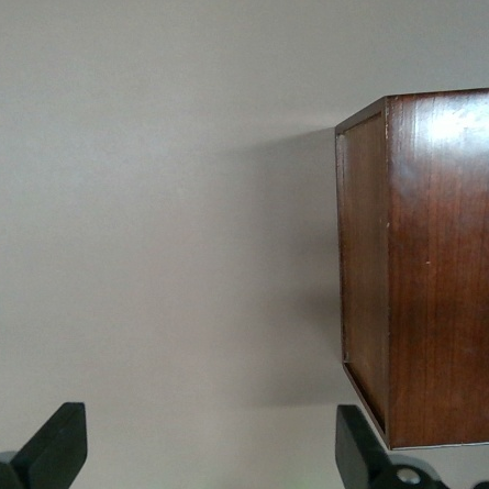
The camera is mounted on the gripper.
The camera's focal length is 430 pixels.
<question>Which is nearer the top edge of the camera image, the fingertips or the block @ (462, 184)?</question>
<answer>The block @ (462, 184)</answer>
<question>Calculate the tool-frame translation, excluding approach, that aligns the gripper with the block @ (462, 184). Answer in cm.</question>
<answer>Right: 21.1 centimetres, up: 11.7 centimetres</answer>
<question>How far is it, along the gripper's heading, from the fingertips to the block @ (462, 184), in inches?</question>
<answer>8.9 inches</answer>
